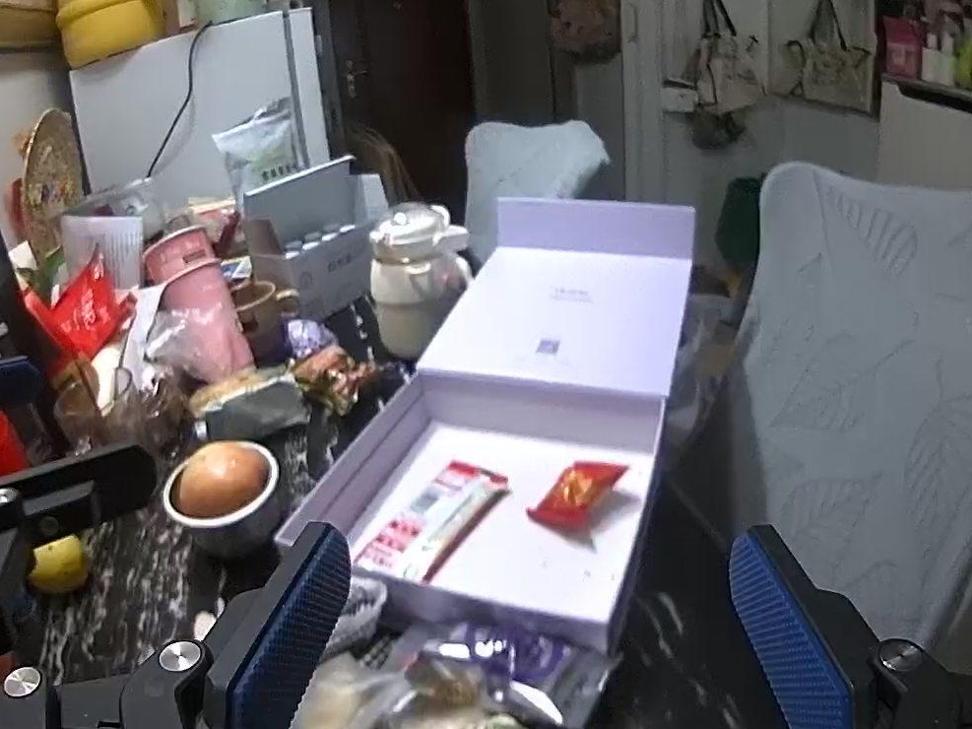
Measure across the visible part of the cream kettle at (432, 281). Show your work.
Real size ≈ 10.7 cm
Endpoints: (370, 281), (470, 281)
Size in pixels = 470 - 370 = 100 px
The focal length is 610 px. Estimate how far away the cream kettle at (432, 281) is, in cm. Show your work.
Depth = focal length · real size / size in pixels = 610 · 10.7 / 100 = 65.3 cm
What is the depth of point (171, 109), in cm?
92.4
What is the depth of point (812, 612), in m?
0.088
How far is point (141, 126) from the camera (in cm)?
91.3
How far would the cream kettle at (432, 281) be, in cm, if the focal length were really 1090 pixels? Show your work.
Depth = focal length · real size / size in pixels = 1090 · 10.7 / 100 = 116.6 cm
